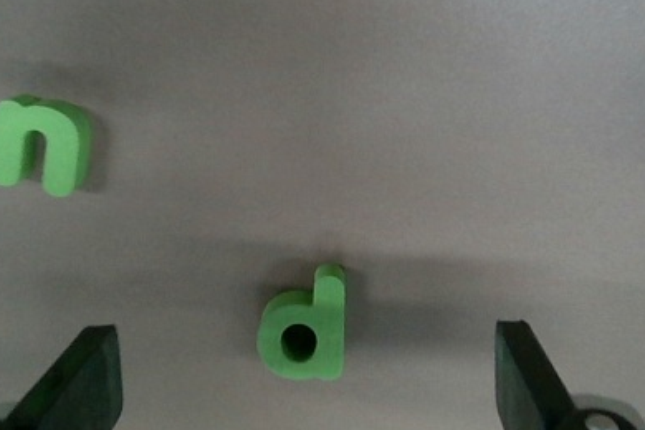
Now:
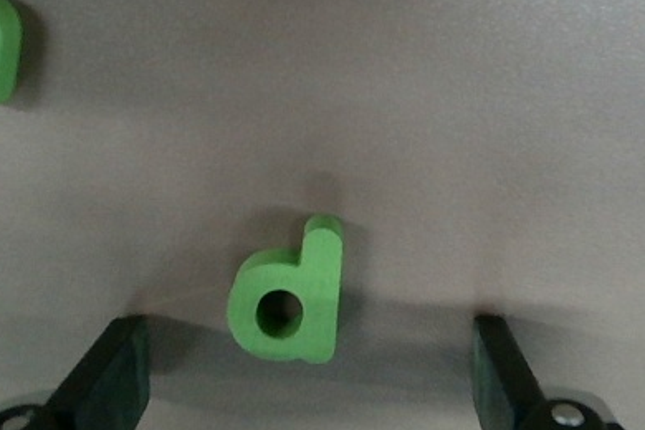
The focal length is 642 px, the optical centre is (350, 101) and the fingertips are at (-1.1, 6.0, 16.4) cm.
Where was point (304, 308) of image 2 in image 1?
[317, 337]
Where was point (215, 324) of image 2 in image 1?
[248, 355]
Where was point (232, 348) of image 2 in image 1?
[262, 373]
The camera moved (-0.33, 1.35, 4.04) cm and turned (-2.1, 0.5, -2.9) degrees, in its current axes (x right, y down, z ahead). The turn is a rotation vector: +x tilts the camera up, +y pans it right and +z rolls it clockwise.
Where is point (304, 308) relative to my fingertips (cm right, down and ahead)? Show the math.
Match in image 1: (317, 337)
Lens distortion: small
With the camera's turn undone = (317, 337) rotated by (2.1, -0.5, 2.9) degrees = (301, 309)
Parallax in x = 301 - 304 = -3 px, too small to triangulate
Depth ~ 13.5 cm
Right of the camera = (x - centre x) * depth / focal length = (304 - 350) * 13.5 / 642 = -1.0 cm
Down from the camera = (y - centre y) * depth / focal length = (308 - 101) * 13.5 / 642 = 4.4 cm
From the fingertips = (right, down, depth) - fingertips = (-1.0, 4.4, 13.5) - (-1.1, 6.0, 16.4) = (0.1, -1.6, -2.9) cm
Is that point where the fingertips would close? no
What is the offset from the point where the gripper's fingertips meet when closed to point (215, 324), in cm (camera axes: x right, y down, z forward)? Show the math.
Match in image 1: (248, 355)
Lens distortion: small
With the camera's turn undone = (248, 355) rotated by (2.1, -0.5, 2.9) degrees = (232, 323)
Parallax in x = 232 - 215 = 17 px
Pixels from centre = 232 - 350 = -118 px
Depth = (focal length * move right - pixels from centre * move ahead) / parallax = (642 * (-0.33) - (-118) * 4.04) / 17 = (-211.86 - (-476.72)) / 17 = 264.86 / 17 = 15.6 cm
Right of the camera = (x - centre x) * depth / focal length = (215 - 350) * 15.6 / 642 = -3.3 cm
Down from the camera = (y - centre y) * depth / focal length = (324 - 101) * 15.6 / 642 = 5.4 cm
From the fingertips = (right, down, depth) - fingertips = (-3.3, 5.4, 15.6) - (-1.1, 6.0, 16.4) = (-2.2, -0.6, -0.8) cm
Is that point where the fingertips would close? maybe
